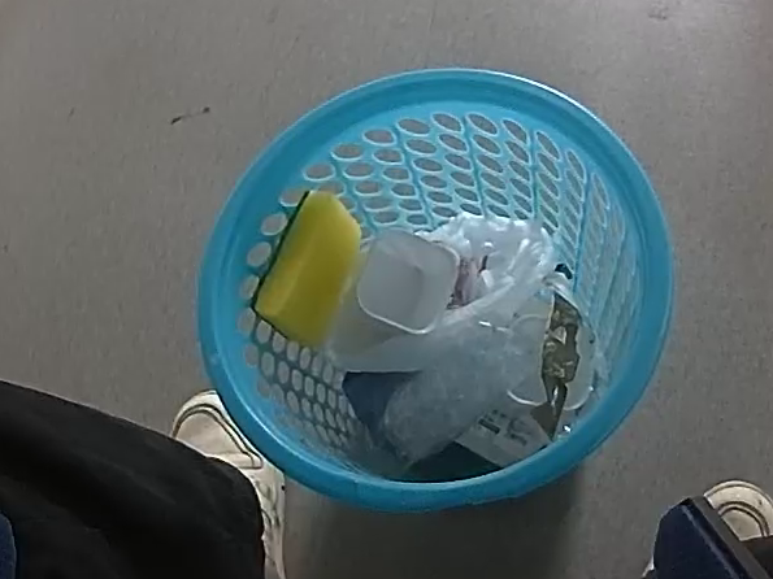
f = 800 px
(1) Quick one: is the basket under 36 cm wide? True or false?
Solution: true
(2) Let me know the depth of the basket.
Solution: around 53.0 cm
